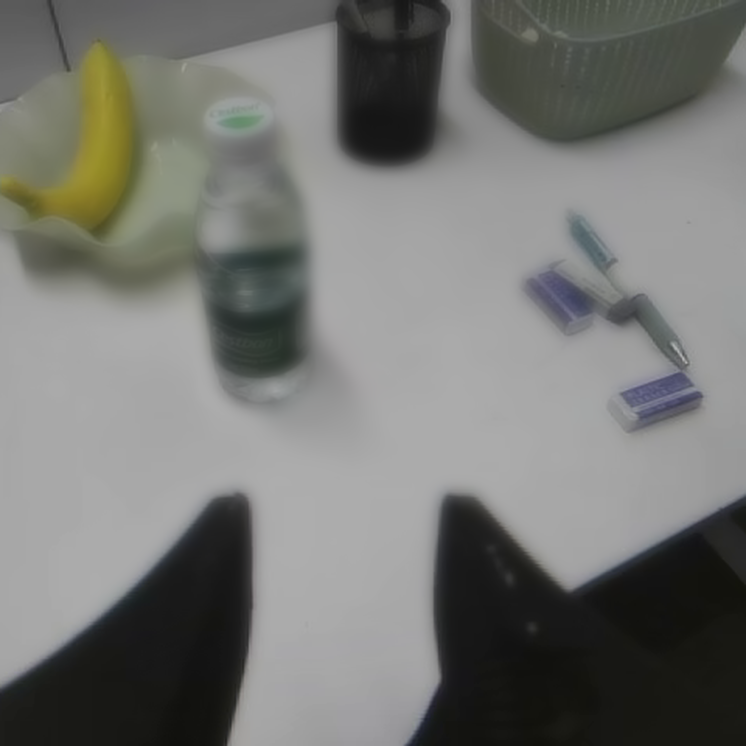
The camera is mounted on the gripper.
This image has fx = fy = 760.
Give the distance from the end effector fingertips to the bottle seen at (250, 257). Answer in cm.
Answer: 25.3 centimeters, roughly.
